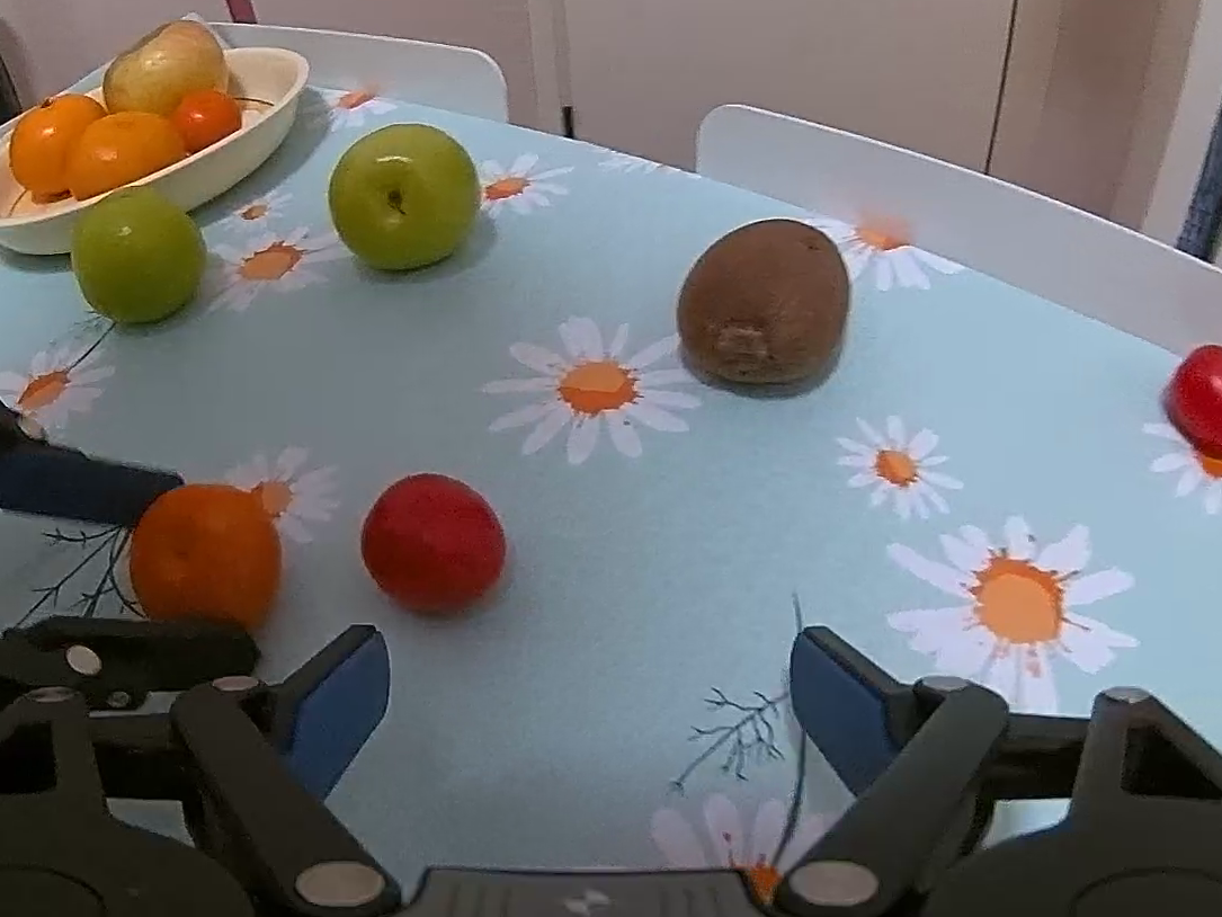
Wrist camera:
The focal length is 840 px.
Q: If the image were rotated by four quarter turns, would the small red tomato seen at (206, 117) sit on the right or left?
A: left
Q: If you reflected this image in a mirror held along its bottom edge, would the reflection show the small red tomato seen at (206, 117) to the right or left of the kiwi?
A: left
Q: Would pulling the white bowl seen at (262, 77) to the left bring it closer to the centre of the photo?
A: no
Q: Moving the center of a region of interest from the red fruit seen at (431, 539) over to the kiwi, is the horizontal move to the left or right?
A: right
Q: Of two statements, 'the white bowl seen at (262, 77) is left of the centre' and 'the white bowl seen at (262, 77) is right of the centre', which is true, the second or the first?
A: the first
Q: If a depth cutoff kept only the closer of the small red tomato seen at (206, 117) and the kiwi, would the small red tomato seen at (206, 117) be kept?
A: no
